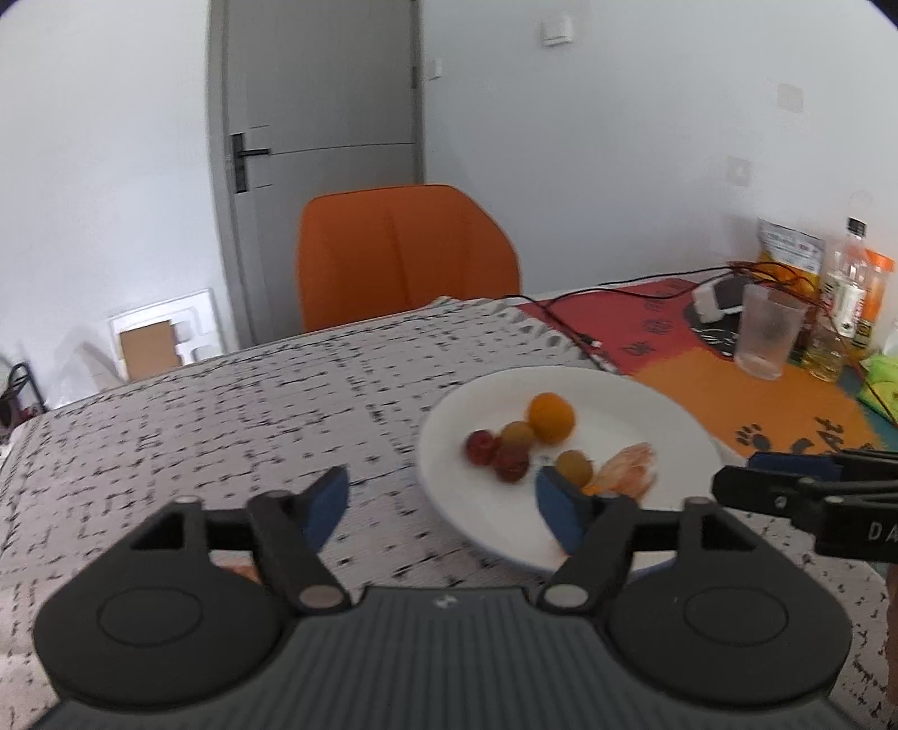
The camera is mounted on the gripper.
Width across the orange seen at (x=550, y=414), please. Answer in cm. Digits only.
3.3

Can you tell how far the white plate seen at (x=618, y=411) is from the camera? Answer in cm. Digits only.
31.4

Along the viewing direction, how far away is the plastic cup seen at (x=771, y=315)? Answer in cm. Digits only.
36.9

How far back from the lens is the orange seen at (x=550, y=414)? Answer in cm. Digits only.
29.4

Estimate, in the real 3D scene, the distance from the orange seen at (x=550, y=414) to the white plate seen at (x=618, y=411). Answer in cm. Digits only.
6.7

